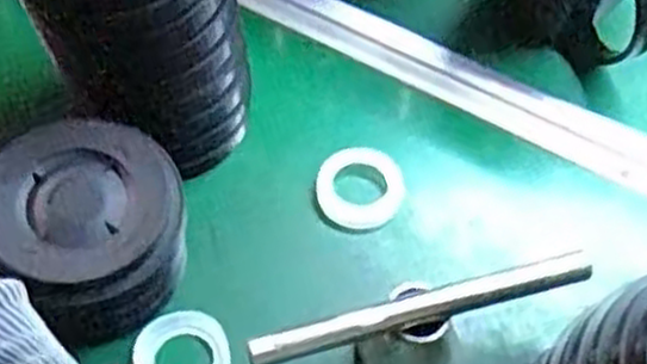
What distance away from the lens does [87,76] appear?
56.8 cm

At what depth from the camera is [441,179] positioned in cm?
64.3

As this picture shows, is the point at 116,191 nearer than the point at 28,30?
Yes

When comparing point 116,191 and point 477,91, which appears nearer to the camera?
point 116,191

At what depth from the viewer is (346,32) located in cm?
69.7

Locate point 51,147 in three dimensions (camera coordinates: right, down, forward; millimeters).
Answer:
(-165, -21, 550)

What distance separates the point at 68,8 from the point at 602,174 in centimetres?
37.1

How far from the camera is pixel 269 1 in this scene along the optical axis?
0.70 meters

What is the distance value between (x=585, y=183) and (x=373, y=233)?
6.02 inches

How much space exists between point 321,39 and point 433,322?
0.864 feet

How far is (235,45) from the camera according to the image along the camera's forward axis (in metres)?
0.60

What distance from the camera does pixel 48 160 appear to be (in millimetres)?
544

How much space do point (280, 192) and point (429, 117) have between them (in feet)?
0.41

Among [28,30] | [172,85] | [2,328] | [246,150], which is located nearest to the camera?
[2,328]

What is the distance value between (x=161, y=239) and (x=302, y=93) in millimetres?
197

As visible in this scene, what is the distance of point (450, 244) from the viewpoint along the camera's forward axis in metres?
0.62

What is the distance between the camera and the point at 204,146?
0.62 m

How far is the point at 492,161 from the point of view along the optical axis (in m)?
0.65

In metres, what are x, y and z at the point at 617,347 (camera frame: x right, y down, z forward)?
(0.145, 0.082, 0.459)

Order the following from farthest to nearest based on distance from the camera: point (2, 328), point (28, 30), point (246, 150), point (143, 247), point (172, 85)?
point (28, 30)
point (246, 150)
point (172, 85)
point (143, 247)
point (2, 328)

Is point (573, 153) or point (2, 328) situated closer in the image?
point (2, 328)

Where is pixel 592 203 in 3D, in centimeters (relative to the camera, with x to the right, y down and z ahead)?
(18.3, 1.5, 63.7)

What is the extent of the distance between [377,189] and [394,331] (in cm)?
13.9
